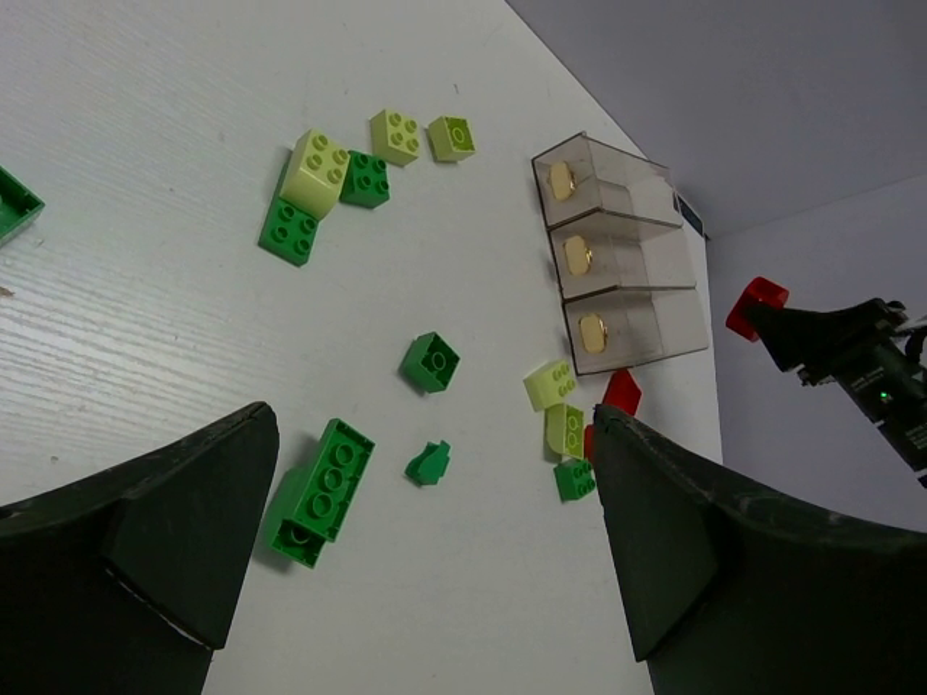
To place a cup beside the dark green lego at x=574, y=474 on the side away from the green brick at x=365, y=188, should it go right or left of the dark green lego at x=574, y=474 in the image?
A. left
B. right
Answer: B
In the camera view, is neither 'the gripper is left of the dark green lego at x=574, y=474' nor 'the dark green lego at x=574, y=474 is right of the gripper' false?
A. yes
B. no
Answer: A
